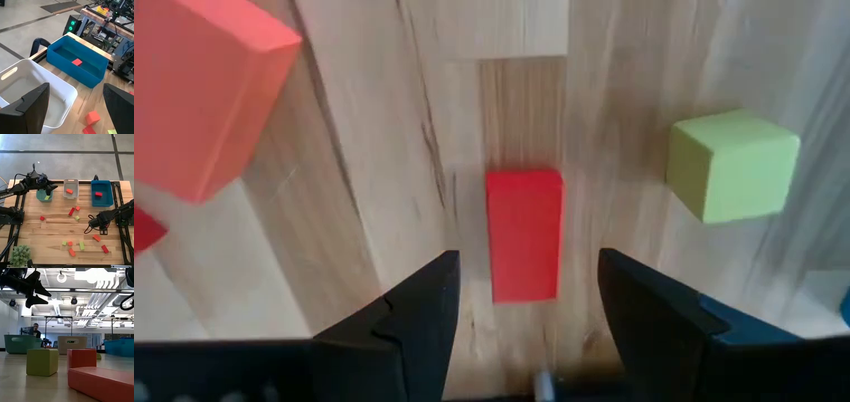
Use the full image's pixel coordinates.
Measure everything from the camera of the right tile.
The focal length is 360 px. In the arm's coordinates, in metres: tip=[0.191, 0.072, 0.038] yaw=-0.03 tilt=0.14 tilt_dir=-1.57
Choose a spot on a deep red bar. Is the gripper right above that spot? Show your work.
Deep red bar: at (524, 234)
Going straight down, the gripper lands at: (524, 201)
Error right in the image ≈ 0.000 m
Error up in the image ≈ -0.016 m
Image right, in the arm's axes = (cos(yaw), sin(yaw)) = (cos(-0.03), sin(-0.03)) = (1.000, -0.030)
Image up, in the arm's axes = (-sin(yaw), cos(yaw)) = (0.030, 1.000)
Move = error right * image right + error up * image up = 0.000 * (1.000, -0.030) + (-0.016) * (0.030, 1.000) = (0.000, -0.016) m
New position = tip + move = (0.191, 0.072) + (0.000, -0.016) = (0.191, 0.056) m
Length of the move = sqrt(0.000^2 + (-0.016)^2) = 0.016 m
Lined up (within 0.02 m)? 0.016 < 0.02, so yes
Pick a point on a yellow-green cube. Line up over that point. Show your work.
Yellow-green cube: at (732, 165)
Going straight down, the gripper lands at: (524, 201)
Error right in the image ≈ 0.067 m
Error up in the image ≈ 0.022 m
Image right, in the arm's axes = (cos(yaw), sin(yaw)) = (cos(-0.03), sin(-0.03)) = (1.000, -0.030)
Image up, in the arm's axes = (-sin(yaw), cos(yaw)) = (0.030, 1.000)
Move = error right * image right + error up * image up = 0.067 * (1.000, -0.030) + 0.022 * (0.030, 1.000) = (0.068, 0.020) m
New position = tip + move = (0.191, 0.072) + (0.068, 0.020) = (0.259, 0.092) m
Length of the move = sqrt(0.068^2 + 0.020^2) = 0.071 m
Lined up before the move (within 0.02 m)? 0.071 >= 0.02, so no
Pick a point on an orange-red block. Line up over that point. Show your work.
Orange-red block: at (201, 91)
Going straight down, the gripper lands at: (524, 201)
Error right in the image ≈ -0.094 m
Error up in the image ≈ 0.048 m
Image right, in the arm's axes = (cos(yaw), sin(yaw)) = (cos(-0.03), sin(-0.03)) = (1.000, -0.030)
Image up, in the arm's axes = (-sin(yaw), cos(yaw)) = (0.030, 1.000)
Move = error right * image right + error up * image up = -0.094 * (1.000, -0.030) + 0.048 * (0.030, 1.000) = (-0.093, 0.051) m
New position = tip + move = (0.191, 0.072) + (-0.093, 0.051) = (0.098, 0.123) m
Length of the move = sqrt((-0.093)^2 + 0.051^2) = 0.106 m
Lined up before the move (within 0.02 m)? 0.106 >= 0.02, so no
